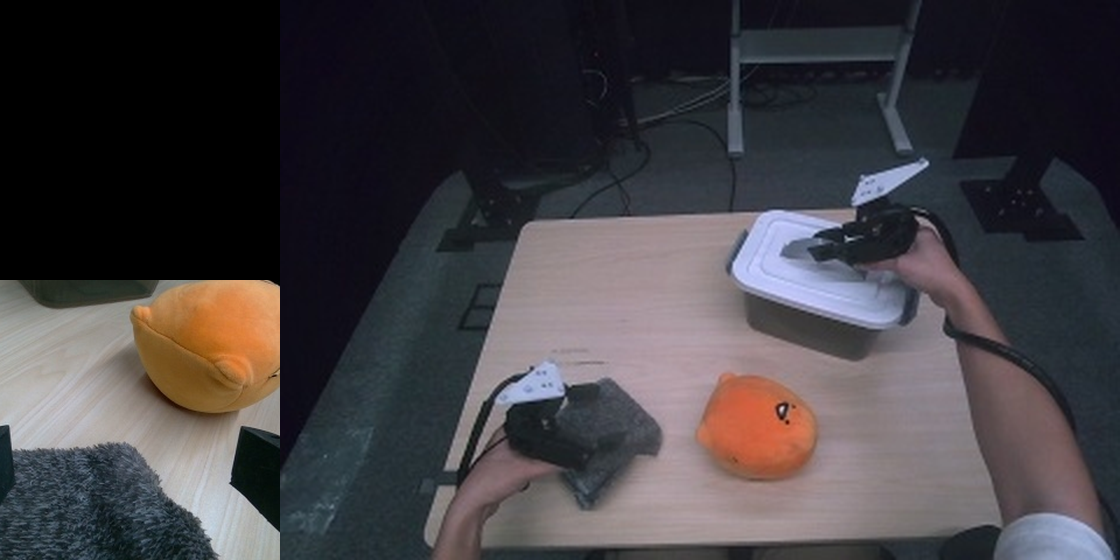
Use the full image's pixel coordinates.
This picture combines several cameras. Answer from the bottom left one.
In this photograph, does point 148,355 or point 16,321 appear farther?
point 16,321

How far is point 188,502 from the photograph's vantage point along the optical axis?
18.7cm

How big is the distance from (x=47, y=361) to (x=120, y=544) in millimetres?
187

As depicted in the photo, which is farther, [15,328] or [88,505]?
[15,328]

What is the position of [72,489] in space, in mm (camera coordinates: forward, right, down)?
(149, -41, 42)

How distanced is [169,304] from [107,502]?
0.155 meters

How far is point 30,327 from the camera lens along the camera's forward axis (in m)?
0.269

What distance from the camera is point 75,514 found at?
0.444 ft

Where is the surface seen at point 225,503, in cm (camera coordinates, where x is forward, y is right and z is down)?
(19.5, 6.1, 6.1)

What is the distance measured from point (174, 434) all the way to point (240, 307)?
10.7 cm

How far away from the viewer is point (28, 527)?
0.119 metres

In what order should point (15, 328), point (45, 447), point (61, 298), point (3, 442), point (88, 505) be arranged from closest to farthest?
1. point (3, 442)
2. point (88, 505)
3. point (45, 447)
4. point (15, 328)
5. point (61, 298)

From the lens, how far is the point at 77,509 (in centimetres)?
14.0

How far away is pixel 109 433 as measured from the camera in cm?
20.6

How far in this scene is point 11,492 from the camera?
128 mm

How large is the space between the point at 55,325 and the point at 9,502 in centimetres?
22.6

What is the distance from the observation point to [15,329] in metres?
0.260
